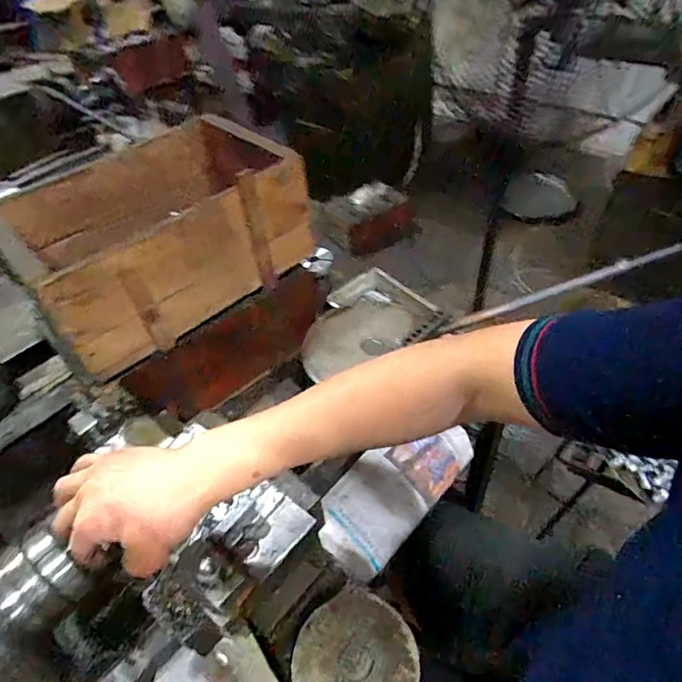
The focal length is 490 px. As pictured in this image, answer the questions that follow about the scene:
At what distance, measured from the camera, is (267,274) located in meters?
0.71

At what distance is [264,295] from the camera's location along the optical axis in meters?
0.72

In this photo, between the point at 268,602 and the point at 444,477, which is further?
the point at 444,477

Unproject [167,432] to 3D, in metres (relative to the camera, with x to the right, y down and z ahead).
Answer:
(-0.206, 0.110, 0.583)

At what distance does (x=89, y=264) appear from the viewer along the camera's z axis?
53.2cm

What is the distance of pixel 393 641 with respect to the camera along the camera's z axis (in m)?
0.39

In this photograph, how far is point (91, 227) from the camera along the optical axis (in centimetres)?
74.3

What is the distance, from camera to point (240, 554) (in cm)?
42.5

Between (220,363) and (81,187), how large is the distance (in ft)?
1.05

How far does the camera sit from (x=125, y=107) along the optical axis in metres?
1.30

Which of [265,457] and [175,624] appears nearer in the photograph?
[265,457]

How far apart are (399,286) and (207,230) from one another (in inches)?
16.27

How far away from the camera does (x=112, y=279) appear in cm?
55.6

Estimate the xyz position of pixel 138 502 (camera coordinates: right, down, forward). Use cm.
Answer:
(-14.0, 11.3, 33.8)

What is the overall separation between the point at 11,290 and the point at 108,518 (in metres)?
0.99

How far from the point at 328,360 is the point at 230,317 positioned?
0.16 metres

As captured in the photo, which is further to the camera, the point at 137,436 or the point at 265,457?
the point at 137,436

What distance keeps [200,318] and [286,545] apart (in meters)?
0.34

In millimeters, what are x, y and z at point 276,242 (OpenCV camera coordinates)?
(-89, -135, 687)

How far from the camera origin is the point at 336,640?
39.1cm

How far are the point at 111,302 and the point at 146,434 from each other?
0.517 feet

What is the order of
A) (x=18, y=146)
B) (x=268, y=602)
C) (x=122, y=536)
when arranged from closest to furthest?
(x=122, y=536), (x=268, y=602), (x=18, y=146)

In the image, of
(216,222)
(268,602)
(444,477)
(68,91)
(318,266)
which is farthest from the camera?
(68,91)
